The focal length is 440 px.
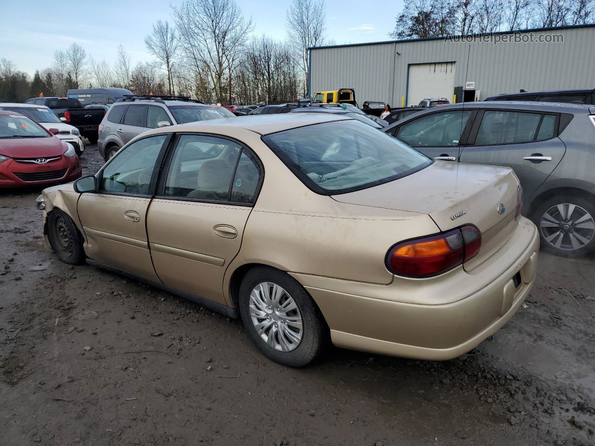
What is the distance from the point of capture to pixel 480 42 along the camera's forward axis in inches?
1117

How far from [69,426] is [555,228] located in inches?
182

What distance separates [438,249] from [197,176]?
183 centimetres

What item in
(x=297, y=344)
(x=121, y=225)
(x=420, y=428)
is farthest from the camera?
(x=121, y=225)

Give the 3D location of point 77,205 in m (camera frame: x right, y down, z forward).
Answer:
(-2.09, -0.17, 4.19)

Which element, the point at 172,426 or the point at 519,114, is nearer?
the point at 172,426

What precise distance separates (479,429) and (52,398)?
2435mm

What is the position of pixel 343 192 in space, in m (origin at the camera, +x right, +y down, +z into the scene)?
(0.27, -0.18, 2.58)

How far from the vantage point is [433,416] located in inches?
93.8

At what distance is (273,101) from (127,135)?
119ft

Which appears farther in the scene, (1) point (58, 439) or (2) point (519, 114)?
(2) point (519, 114)

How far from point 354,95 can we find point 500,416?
2973 centimetres

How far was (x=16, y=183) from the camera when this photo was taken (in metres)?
8.19

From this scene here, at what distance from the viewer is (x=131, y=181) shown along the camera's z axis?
12.3 feet

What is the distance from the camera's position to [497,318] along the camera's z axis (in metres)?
2.39

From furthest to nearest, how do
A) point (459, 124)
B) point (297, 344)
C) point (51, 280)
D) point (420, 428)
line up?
1. point (459, 124)
2. point (51, 280)
3. point (297, 344)
4. point (420, 428)

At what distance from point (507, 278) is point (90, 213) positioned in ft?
11.3

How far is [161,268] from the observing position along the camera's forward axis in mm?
3438

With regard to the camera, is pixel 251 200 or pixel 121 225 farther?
pixel 121 225

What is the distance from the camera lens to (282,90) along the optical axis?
48656 millimetres

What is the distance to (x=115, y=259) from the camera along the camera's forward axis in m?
3.93

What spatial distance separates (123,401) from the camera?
261 centimetres

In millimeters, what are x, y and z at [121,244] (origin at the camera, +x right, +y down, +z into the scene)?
(-1498, 184, 3742)
